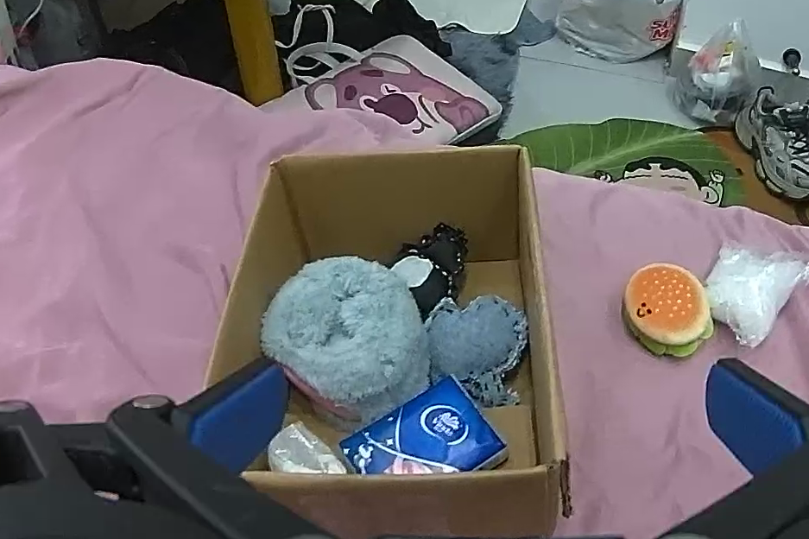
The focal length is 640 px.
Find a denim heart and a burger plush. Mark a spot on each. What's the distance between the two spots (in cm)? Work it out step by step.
Denim heart: at (480, 344), depth: about 33.5 cm
Burger plush: at (666, 309), depth: about 36.5 cm
Gap across the image: about 10.9 cm
Depth gap = 36.5 - 33.5 = 3.0 cm
Straight-line distance = sqrt(gap across the image^2 + depth gap^2) = sqrt(10.9^2 + 3.0^2) = 11.3 cm
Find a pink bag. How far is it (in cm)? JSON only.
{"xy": [402, 93], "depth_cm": 110.8}
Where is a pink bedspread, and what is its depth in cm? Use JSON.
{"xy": [31, 240], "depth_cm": 40.4}
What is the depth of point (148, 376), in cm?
34.2
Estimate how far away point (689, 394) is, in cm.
35.5
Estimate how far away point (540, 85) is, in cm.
131.7
